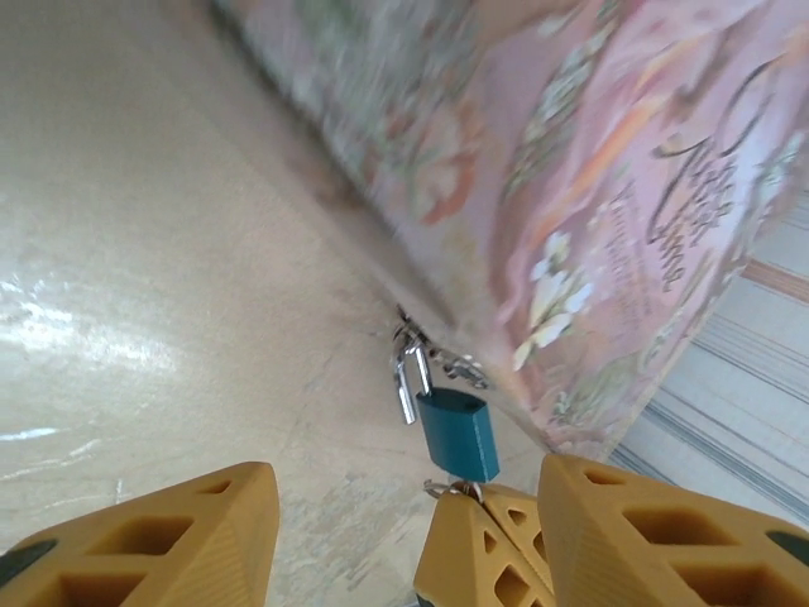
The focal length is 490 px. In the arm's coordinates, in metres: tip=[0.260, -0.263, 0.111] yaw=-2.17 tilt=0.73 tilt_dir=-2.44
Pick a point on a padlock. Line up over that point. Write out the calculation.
Padlock: pixel (456, 420)
Spot straight below the gripper: (202, 270)
Offset right in the picture ~ 0.038 m
Offset up in the picture ~ -0.031 m
Picture right, in the arm's axes = (cos(yaw), sin(yaw)) = (cos(-2.17), sin(-2.17)) = (-0.564, -0.826)
Picture up, in the arm's axes = (-sin(yaw), cos(yaw)) = (0.826, -0.564)
Move = offset right * picture right + offset up * picture up = 0.038 * (-0.564, -0.826) + (-0.031) * (0.826, -0.564) = (-0.047, -0.014) m
New position = tip + move = (0.260, -0.263) + (-0.047, -0.014) = (0.213, -0.277) m
Length of the move = sqrt((-0.047)**2 + (-0.014)**2) = 0.049 m
Lined up before the move (within 0.02 m)? 0.049 >= 0.02, so no
